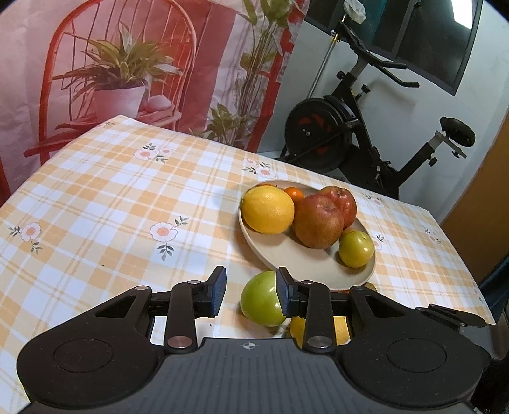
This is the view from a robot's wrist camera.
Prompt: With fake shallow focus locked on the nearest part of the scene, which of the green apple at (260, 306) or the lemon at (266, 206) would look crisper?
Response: The green apple

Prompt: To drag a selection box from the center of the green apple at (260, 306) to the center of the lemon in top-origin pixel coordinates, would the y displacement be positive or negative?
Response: Negative

